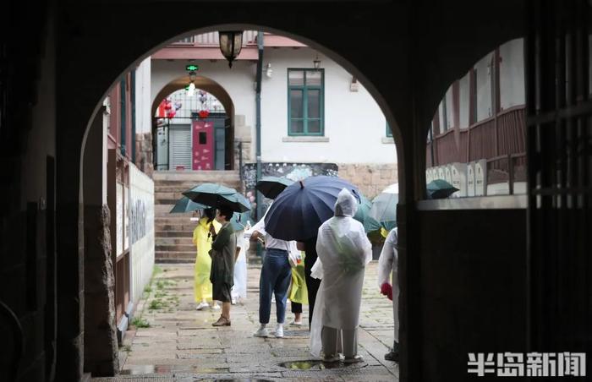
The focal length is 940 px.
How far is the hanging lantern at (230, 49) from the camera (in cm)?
968.8
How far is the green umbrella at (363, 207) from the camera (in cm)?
1181.2
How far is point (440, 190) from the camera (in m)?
7.074
